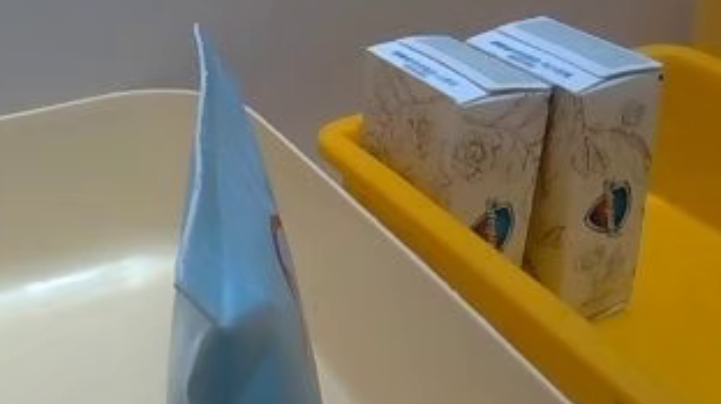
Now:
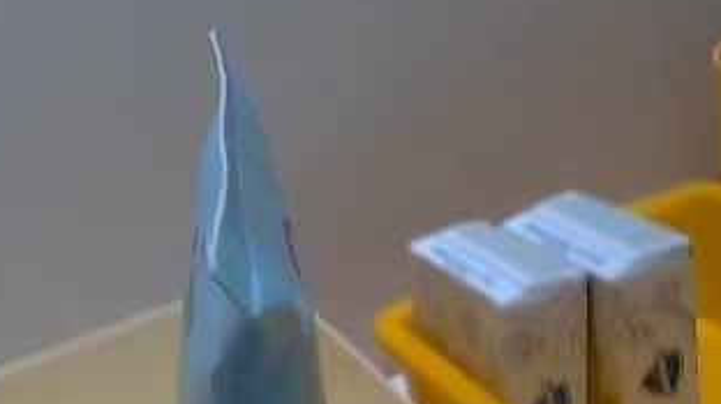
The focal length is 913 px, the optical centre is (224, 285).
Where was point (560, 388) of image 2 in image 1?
[504, 209]
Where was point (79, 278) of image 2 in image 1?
[6, 46]
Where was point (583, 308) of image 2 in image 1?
[542, 122]
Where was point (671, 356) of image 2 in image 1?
[620, 190]
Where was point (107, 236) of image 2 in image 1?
[41, 3]
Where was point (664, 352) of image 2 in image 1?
[614, 184]
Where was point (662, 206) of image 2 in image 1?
hidden
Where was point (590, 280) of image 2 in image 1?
[554, 93]
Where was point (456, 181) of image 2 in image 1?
[420, 10]
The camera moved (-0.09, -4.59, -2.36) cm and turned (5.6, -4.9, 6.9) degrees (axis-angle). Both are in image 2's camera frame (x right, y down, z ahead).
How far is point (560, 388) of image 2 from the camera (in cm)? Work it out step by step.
Match in image 1: (504, 209)
Lens distortion: small
Without the rotation = (504, 209) rotated by (-5.6, 4.9, -6.9) degrees = (584, 259)
Disparity in y = 259 - 388 = -129 px
Pixels from centre = 259 - 285 = -26 px
Depth = (focal length · move down - pixels from centre · move ahead) / disparity = (913 · (-4.59) - (-26) · (-2.36)) / (-129) = (-4190.67 - 61.36) / (-129) = -4252.03 / (-129) = 33.0 cm
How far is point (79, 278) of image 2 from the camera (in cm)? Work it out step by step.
Match in image 1: (6, 46)
Lens distortion: small
Without the rotation = (6, 46) rotated by (-5.6, 4.9, -6.9) degrees = (70, 164)
Disparity in y = 164 - 278 = -114 px
Pixels from centre = 164 - 285 = -121 px
Depth = (focal length · move down - pixels from centre · move ahead) / disparity = (913 · (-4.59) - (-121) · (-2.36)) / (-114) = (-4190.67 - 285.56) / (-114) = -4476.23 / (-114) = 39.3 cm
